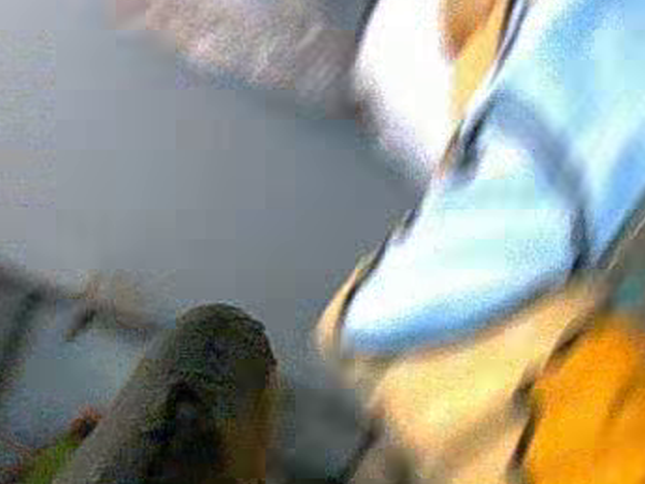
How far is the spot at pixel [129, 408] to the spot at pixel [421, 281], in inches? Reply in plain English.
The spot at pixel [129, 408] and the spot at pixel [421, 281] are 9.1 inches apart.
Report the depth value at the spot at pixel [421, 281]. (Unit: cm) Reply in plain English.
Seen from the camera, the spot at pixel [421, 281] lies at a depth of 29.8 centimetres.
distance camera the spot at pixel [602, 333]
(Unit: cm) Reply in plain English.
The camera sees the spot at pixel [602, 333] at a depth of 22.9 centimetres.
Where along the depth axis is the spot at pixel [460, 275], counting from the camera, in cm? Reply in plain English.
Seen from the camera, the spot at pixel [460, 275] lies at a depth of 28.5 centimetres.
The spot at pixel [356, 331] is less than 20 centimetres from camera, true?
no
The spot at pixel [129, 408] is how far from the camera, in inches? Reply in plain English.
Seen from the camera, the spot at pixel [129, 408] lies at a depth of 2.9 inches.
